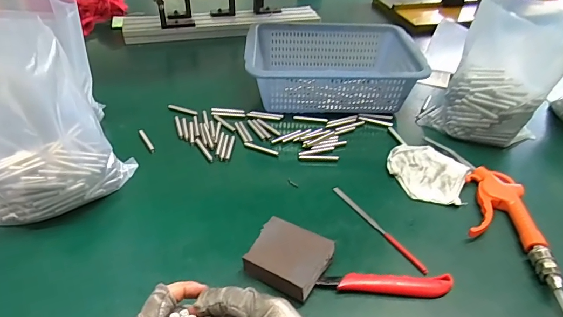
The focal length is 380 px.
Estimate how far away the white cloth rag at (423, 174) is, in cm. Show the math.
Endpoints: (386, 167), (465, 180)
True size ≈ 11.4 cm
Size in pixels = sqrt((465 - 386)^2 + (180 - 167)^2) = 80 px
Distance from the camera = focal length * true size / size in pixels = 380 * 11.4 / 80 = 54.1 cm
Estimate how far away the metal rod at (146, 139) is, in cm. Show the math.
Endpoints: (139, 129), (153, 152)
True size ≈ 4.1 cm
Size in pixels = sqrt((153 - 139)^2 + (152 - 129)^2) = 27 px
Distance from the camera = focal length * true size / size in pixels = 380 * 4.1 / 27 = 57.7 cm
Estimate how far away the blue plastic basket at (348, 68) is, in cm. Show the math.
Endpoints: (244, 67), (431, 69)
True size ≈ 34.8 cm
Size in pixels = sqrt((431 - 244)^2 + (69 - 67)^2) = 187 px
Distance from the camera = focal length * true size / size in pixels = 380 * 34.8 / 187 = 70.7 cm
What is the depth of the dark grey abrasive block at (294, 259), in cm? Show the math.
Endpoints: (256, 239), (322, 274)
True size ≈ 8.1 cm
Size in pixels = sqrt((322 - 256)^2 + (274 - 239)^2) = 75 px
Distance from the camera = focal length * true size / size in pixels = 380 * 8.1 / 75 = 41.0 cm
